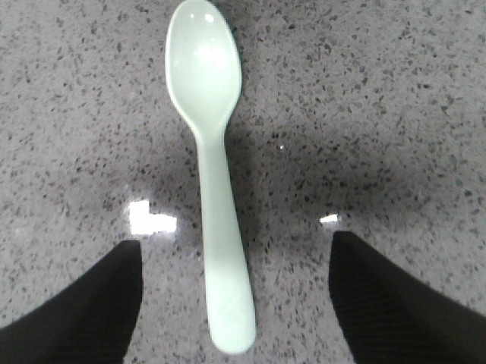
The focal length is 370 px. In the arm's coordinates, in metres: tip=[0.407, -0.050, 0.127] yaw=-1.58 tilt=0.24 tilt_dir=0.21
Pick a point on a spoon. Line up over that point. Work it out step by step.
Spoon: at (203, 70)
Spot straight below the gripper: (239, 217)
Error right in the image ≈ -0.016 m
Error up in the image ≈ 0.064 m
Image right, in the arm's axes = (cos(yaw), sin(yaw)) = (cos(-1.58), sin(-1.58)) = (-0.009, -1.000)
Image up, in the arm's axes = (-sin(yaw), cos(yaw)) = (1.000, -0.009)
Move = error right * image right + error up * image up = -0.016 * (-0.009, -1.000) + 0.064 * (1.000, -0.009) = (0.064, 0.015) m
New position = tip + move = (0.407, -0.050) + (0.064, 0.015) = (0.471, -0.035) m
Length of the move = sqrt(0.064^2 + 0.015^2) = 0.066 m
Already lined up (within 0.02 m)? 0.066 >= 0.02, so no
